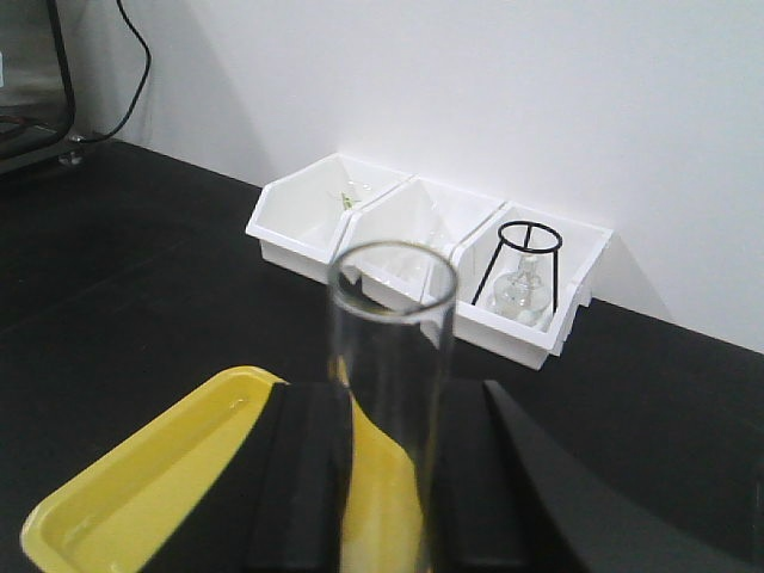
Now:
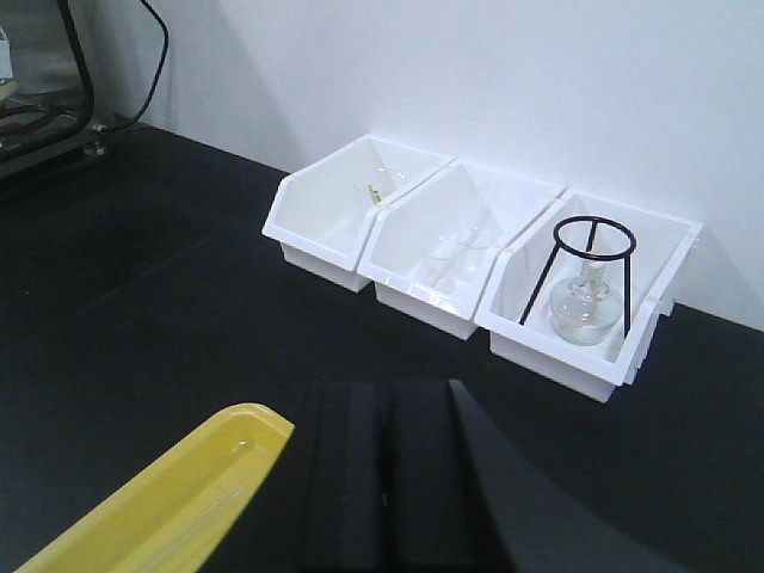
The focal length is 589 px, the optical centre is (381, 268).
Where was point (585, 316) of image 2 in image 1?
[522, 302]
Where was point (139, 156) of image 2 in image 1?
[114, 168]
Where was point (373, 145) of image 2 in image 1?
[341, 162]
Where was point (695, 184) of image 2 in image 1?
[607, 198]
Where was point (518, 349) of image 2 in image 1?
[469, 327]
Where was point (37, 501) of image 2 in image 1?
[56, 447]
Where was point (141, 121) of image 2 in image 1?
[115, 136]
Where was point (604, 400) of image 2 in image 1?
[538, 368]
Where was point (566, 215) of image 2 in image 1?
[507, 220]
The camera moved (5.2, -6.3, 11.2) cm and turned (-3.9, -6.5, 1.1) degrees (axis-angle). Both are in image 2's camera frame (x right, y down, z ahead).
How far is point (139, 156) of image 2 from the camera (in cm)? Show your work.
Match in image 1: (114, 168)
Lens distortion: small
Corrected for the turn = (114, 168) rotated by (3.9, 6.5, -1.1) degrees = (186, 136)
Disparity in x = 186 - 139 = 47 px
Pixels from centre = 186 - 381 = -195 px
Depth = (focal length * move right - pixels from centre * move ahead) / disparity = (589 * 5.2 - (-195) * 11.2) / 47 = (3062.8 - (-2184)) / 47 = 5246.8 / 47 = 111.6 cm
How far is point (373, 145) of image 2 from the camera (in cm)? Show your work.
Match in image 1: (341, 162)
Lens distortion: small
Corrected for the turn = (341, 162) rotated by (3.9, 6.5, -1.1) degrees = (405, 120)
Disparity in x = 405 - 373 = 32 px
Pixels from centre = 405 - 381 = 24 px
Depth = (focal length * move right - pixels from centre * move ahead) / disparity = (589 * 5.2 - 24 * 11.2) / 32 = (3062.8 - 268.8) / 32 = 2794 / 32 = 87.3 cm
